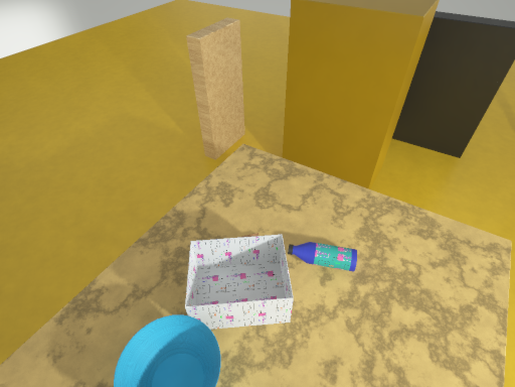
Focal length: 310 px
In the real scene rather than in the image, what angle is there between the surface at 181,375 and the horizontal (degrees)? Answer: 0 deg
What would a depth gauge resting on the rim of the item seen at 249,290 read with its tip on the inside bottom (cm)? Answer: 12.5 centimeters
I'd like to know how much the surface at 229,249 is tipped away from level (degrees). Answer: 90 deg
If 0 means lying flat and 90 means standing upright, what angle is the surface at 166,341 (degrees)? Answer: 62 deg
